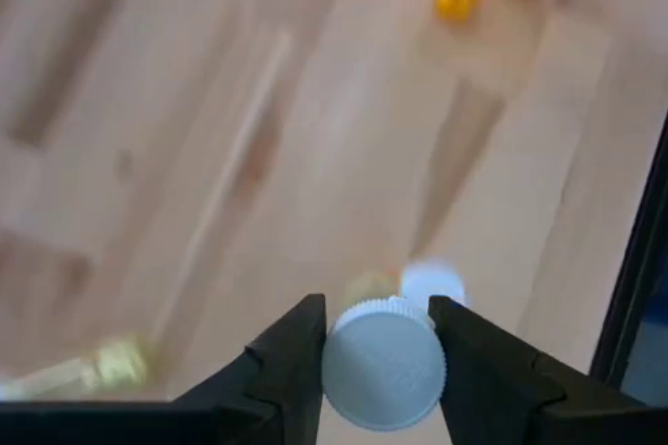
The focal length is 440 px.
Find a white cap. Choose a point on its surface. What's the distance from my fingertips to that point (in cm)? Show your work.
Where the fingertips would meet: pixel (385, 317), depth ≈ 11.0 cm
White cap: pixel (385, 373), depth ≈ 8.8 cm
Forward = object depth - fingertip depth = 8.8 - 11.0 = -2.2 cm
Right of the fingertips ≈ -0.2 cm
Down from the fingertips ≈ 0.8 cm
Total distance = √(forward² + right² + down²) = √((-2.2)² + (-0.2)² + 0.8²) = 2.3 cm
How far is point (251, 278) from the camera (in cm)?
23.1
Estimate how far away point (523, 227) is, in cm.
25.9
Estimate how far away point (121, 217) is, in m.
0.222
